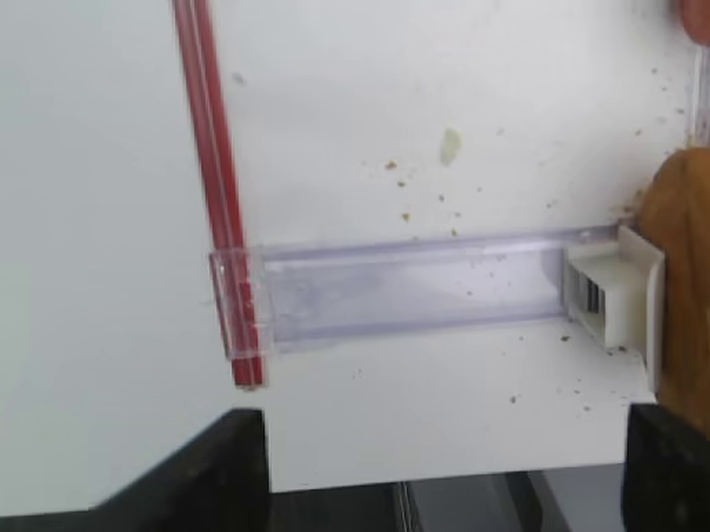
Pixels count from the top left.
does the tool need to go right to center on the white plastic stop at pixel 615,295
Yes
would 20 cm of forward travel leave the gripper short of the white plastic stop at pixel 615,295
No
